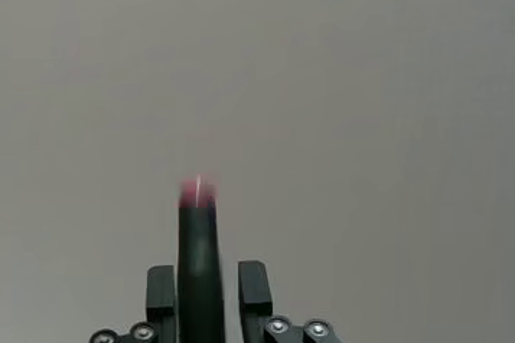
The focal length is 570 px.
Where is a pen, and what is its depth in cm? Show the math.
Position in the image: (199, 260)
Edge pixels: (178, 289), (222, 288)
Apparent size = √((222 − 178)² + (289 − 288)²) = 44 px
Actual size ≈ 1.2 cm
Distance from the camera = focal length × actual size ÷ apparent size = 570 × 1.2 ÷ 44 = 15.5 cm
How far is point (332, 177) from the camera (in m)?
0.302
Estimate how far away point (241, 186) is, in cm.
32.8
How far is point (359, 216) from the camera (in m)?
0.295
